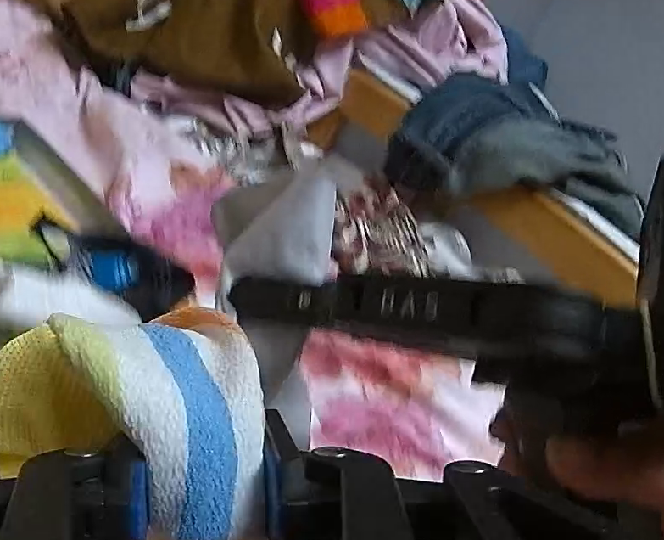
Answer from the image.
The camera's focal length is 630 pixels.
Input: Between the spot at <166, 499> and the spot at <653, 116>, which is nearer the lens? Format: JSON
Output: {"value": "spot at <166, 499>"}
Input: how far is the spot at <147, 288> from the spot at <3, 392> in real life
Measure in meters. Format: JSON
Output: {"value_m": 0.320}
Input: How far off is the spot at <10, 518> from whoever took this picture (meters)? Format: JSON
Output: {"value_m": 0.073}
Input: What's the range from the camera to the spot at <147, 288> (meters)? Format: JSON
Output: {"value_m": 0.441}
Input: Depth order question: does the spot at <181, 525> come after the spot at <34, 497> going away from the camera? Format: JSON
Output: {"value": true}
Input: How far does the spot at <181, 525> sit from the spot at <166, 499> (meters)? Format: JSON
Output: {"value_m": 0.006}
